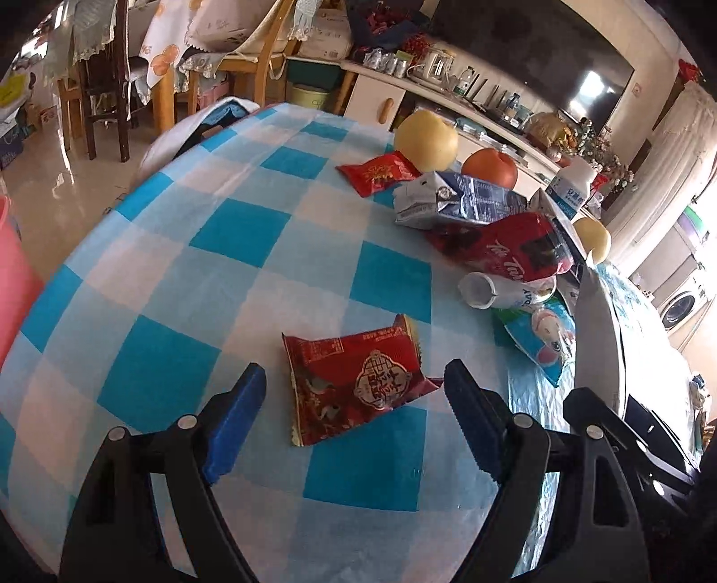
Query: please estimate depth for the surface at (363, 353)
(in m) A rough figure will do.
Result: The depth is 0.12 metres.
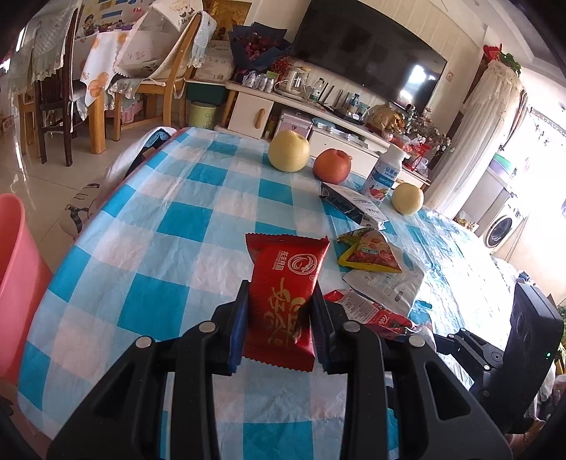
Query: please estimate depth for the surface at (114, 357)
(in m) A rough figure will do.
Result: The depth is 0.11 metres.
